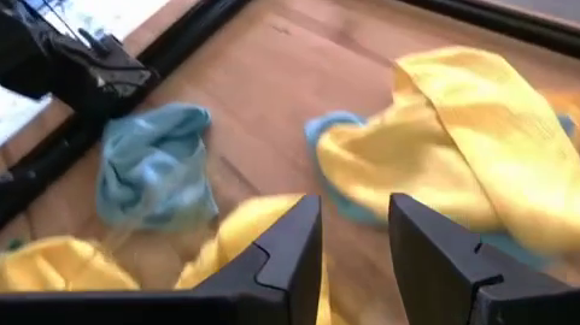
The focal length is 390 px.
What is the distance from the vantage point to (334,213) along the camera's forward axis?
378 mm

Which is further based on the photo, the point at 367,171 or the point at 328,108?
the point at 328,108

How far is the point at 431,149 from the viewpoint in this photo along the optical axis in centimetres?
30.8

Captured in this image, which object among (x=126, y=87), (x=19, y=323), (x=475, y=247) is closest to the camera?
(x=19, y=323)

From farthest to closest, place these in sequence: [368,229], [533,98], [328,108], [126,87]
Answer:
[126,87], [328,108], [368,229], [533,98]

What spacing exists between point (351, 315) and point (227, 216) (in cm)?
17.1

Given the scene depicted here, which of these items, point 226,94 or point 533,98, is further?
point 226,94

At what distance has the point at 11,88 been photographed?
486mm

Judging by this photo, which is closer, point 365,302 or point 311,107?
point 365,302

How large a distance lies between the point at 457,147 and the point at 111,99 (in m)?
0.481

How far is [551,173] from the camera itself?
25.4 centimetres

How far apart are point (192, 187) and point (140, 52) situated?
319 millimetres

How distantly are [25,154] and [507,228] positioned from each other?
0.649 meters

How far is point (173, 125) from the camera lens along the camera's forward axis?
496 mm

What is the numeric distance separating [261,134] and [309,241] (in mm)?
396

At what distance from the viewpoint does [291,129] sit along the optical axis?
0.452m

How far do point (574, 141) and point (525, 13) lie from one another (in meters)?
0.163

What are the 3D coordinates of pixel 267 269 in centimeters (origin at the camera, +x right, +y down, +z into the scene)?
(-0.4, 1.7, 6.5)

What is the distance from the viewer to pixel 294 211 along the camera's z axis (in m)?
0.091

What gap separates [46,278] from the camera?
1.339 ft

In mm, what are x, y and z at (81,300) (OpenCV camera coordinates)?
(-18, 12, 35)

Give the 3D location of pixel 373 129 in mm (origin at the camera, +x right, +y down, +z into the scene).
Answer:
(74, -29, 339)

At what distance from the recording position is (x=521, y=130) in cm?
28.7
